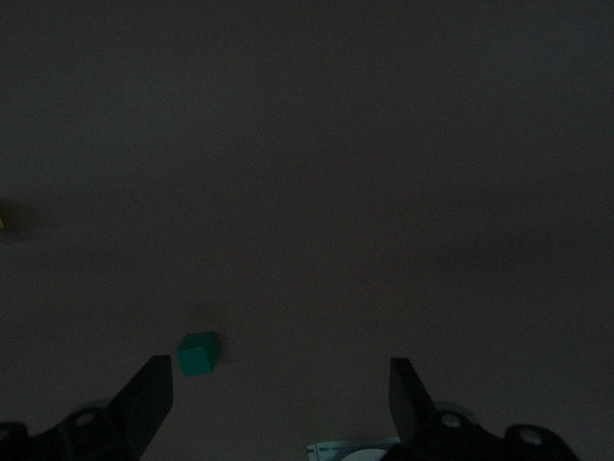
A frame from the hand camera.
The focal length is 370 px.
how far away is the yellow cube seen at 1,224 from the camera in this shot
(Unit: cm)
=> 57.2 centimeters.
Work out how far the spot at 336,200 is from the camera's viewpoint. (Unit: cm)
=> 54.8 centimeters.
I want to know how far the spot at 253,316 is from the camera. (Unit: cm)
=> 60.5 centimeters.
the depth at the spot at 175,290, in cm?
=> 59.9 centimeters.
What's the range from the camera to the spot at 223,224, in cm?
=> 56.5 centimeters.
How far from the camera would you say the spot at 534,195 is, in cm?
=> 53.5 centimeters.
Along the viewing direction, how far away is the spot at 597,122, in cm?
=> 50.5 centimeters.
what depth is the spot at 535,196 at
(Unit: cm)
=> 53.5 centimeters.
